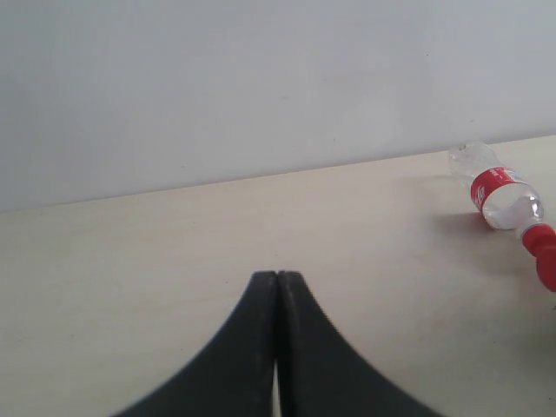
Input: Exercise: find the lateral displacement from the fingertips to the bottle located at (x=508, y=203). Answer in cm. Digits only. Use signs: + is right.
Output: 25.6
Input: Along the direction of approach, how far does the bottle located at (x=508, y=203) lie ahead of the tips in cm? Digits only.
Output: 34.3
Input: How much left-right adjustment before the fingers are lined up with the red cap located at (x=539, y=238) in cm? Digits only. Count right as positive.
Output: 24.2
